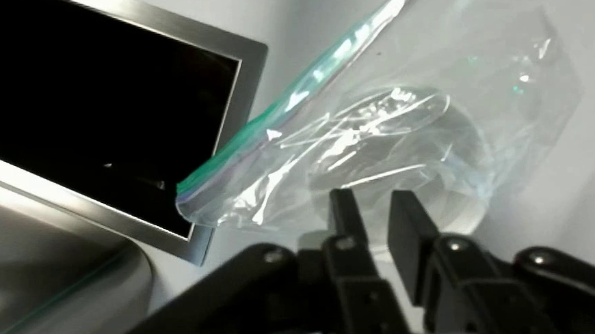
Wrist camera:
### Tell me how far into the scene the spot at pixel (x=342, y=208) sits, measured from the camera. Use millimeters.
152 mm

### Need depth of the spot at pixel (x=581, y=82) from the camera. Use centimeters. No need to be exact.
33 cm

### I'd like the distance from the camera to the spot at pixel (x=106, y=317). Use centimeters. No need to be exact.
36 cm

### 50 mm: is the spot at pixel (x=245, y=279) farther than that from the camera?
yes

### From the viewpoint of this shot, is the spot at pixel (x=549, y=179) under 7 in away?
no

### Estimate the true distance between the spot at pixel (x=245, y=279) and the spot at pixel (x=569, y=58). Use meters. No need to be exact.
0.30 m

